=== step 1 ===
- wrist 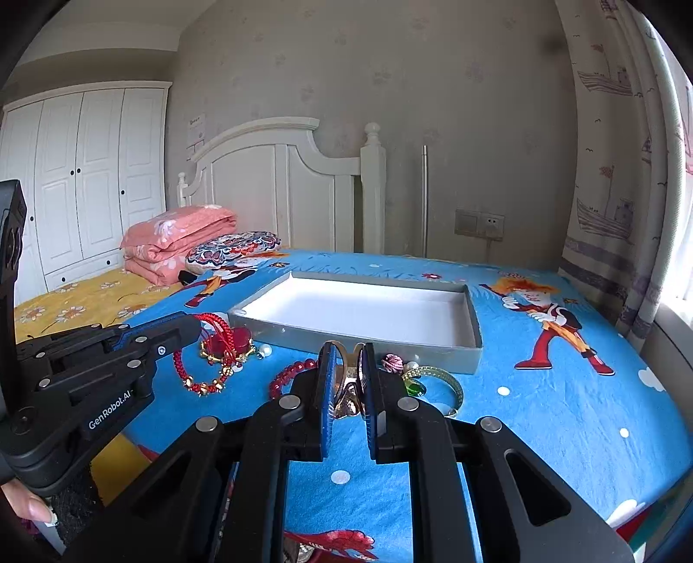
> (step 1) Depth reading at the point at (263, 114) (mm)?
That's 1121 mm.
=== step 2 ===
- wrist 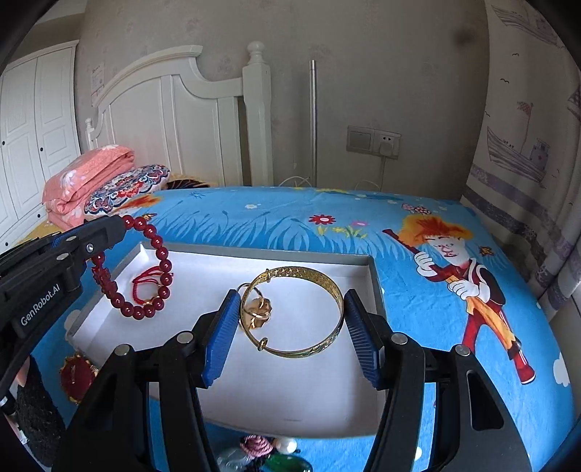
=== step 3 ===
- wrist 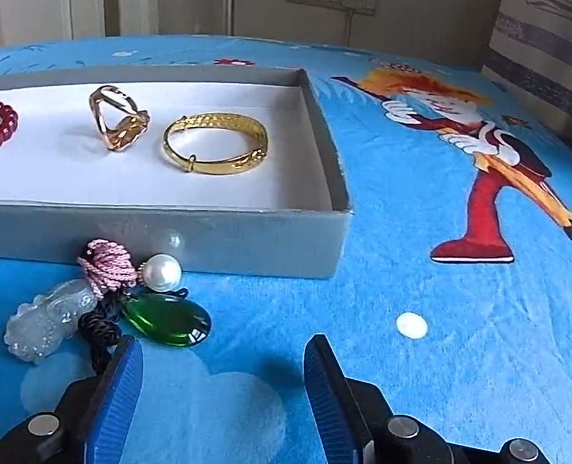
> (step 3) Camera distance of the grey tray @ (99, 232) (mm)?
The depth is 141 mm.
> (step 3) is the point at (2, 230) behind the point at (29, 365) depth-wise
yes
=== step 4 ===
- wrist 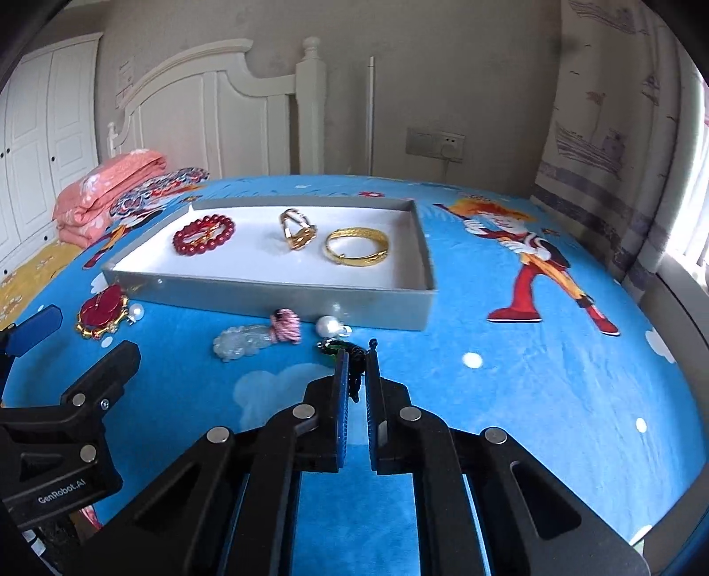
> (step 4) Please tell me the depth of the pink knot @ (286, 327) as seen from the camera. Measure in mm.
Roughly 154 mm.
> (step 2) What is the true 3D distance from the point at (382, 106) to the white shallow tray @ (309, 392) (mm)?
About 737 mm.
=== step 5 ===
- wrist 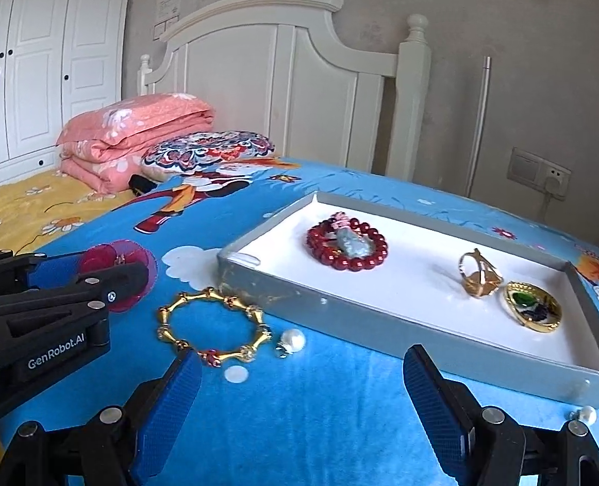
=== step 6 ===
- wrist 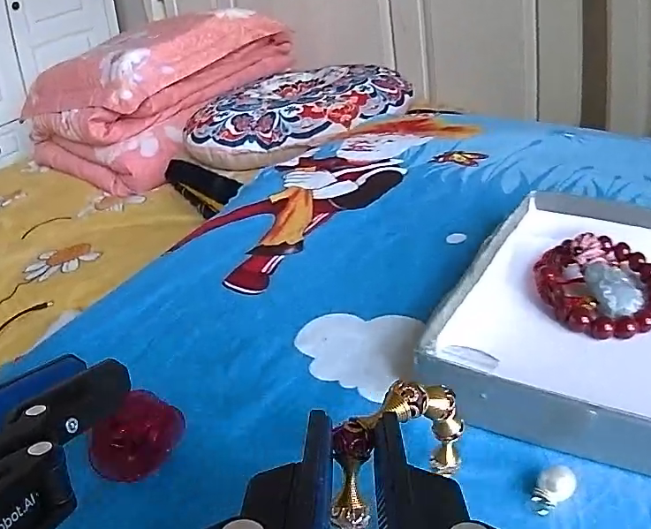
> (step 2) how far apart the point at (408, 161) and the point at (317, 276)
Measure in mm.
My estimate is 677 mm.
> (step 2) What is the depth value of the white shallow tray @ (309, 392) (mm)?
The camera is 140 mm from the white shallow tray @ (309, 392).
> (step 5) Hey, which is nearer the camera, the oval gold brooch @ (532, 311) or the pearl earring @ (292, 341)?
The pearl earring is closer.
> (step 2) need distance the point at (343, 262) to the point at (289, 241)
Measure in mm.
93 mm
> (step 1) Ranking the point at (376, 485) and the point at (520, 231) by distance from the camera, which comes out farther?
The point at (520, 231) is the more distant one.
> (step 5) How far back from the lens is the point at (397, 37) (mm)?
About 755 mm from the camera.
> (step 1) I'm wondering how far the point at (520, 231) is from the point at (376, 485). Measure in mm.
approx 894 mm
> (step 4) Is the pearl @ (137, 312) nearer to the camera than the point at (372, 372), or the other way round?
The point at (372, 372), by the look of it.
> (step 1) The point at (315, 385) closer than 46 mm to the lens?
no
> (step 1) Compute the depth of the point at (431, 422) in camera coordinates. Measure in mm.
67 mm.
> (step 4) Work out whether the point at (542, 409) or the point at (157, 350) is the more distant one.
I think the point at (157, 350).
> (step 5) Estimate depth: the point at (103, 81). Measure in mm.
1648 mm from the camera.
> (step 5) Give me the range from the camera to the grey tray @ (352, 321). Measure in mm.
Depth: 176 mm.
